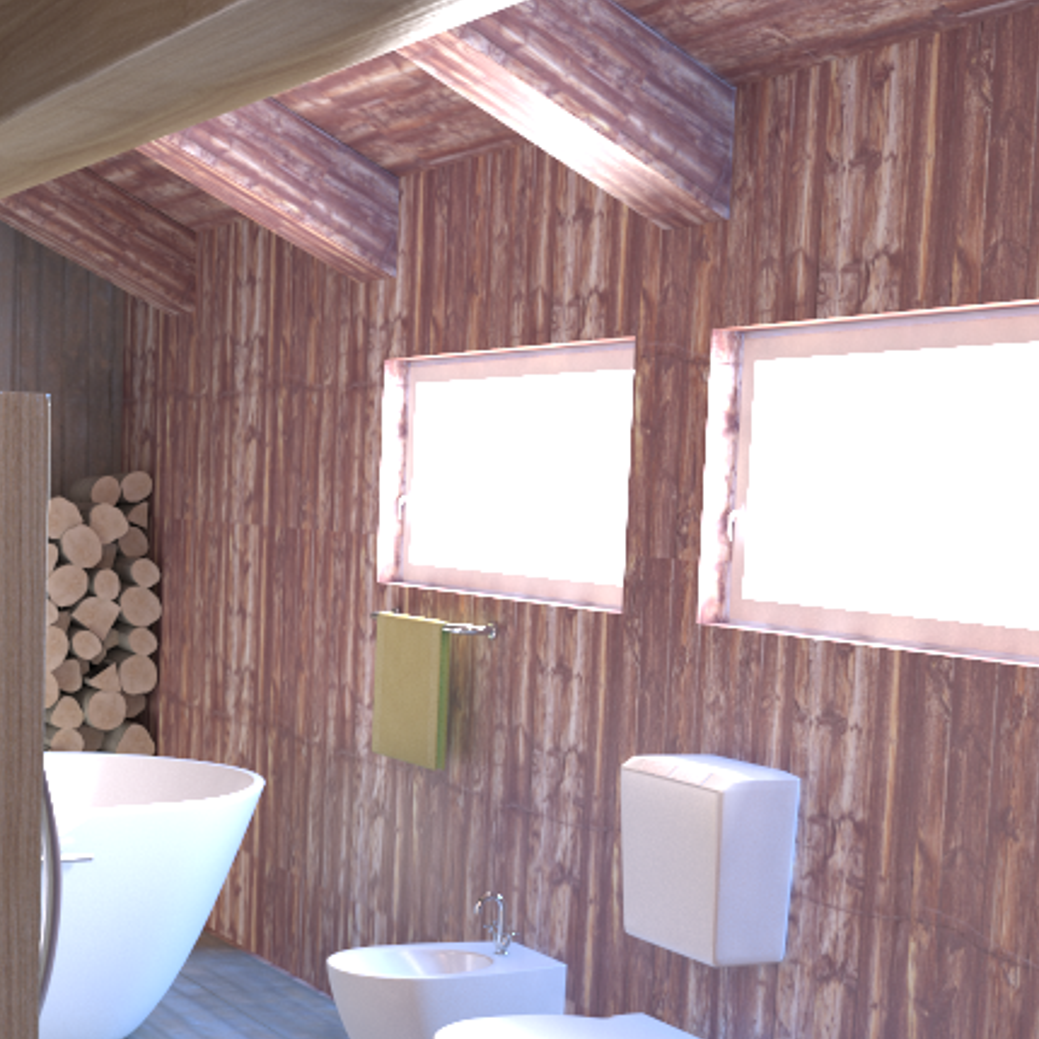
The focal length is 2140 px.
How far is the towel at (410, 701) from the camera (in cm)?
531.2
